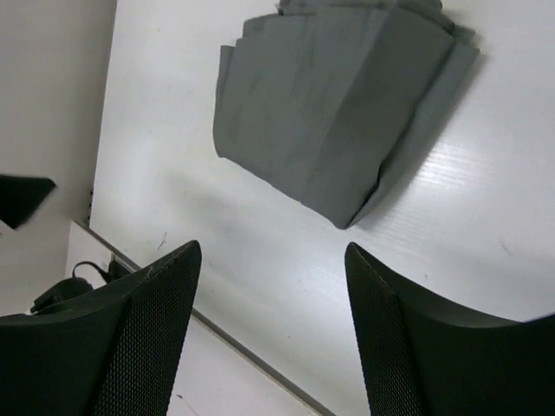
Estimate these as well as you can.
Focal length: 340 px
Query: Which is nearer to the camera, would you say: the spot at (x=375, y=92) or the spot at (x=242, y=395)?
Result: the spot at (x=375, y=92)
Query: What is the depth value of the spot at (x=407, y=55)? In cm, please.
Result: approx. 28.5 cm
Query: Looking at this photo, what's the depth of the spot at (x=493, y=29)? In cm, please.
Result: approx. 28.5 cm
